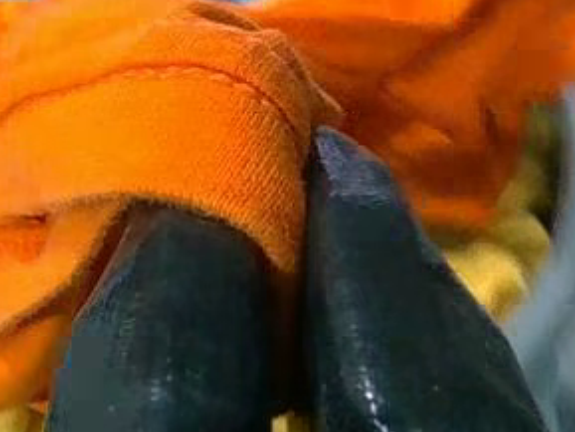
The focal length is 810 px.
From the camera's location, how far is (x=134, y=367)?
2.35 inches

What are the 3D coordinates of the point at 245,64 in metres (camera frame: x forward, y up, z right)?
(0.078, 0.015, -0.004)

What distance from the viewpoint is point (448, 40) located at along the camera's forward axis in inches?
13.04

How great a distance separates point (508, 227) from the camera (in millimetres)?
344

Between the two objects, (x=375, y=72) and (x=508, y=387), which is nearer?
(x=508, y=387)

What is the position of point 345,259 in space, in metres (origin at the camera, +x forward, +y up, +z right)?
(0.067, -0.003, 0.005)

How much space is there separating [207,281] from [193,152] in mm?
13

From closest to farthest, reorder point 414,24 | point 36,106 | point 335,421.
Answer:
point 335,421 < point 36,106 < point 414,24

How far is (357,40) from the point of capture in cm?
33.0

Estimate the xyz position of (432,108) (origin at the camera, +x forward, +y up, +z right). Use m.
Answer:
(0.339, 0.045, 0.060)

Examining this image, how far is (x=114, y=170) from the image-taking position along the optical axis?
0.073 meters

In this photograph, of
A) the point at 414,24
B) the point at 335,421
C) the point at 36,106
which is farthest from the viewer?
the point at 414,24

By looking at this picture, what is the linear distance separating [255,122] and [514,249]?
28.6 cm

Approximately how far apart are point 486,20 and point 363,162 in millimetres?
273

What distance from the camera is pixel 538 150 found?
1.158 ft

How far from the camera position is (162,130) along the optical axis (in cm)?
7.3

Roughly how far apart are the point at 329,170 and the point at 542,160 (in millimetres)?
297

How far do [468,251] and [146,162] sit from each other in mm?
288

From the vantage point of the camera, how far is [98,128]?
0.079 meters

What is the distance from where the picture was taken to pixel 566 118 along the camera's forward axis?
0.342 metres

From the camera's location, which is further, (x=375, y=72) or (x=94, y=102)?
(x=375, y=72)

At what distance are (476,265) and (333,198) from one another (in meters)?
0.280

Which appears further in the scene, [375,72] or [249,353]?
[375,72]
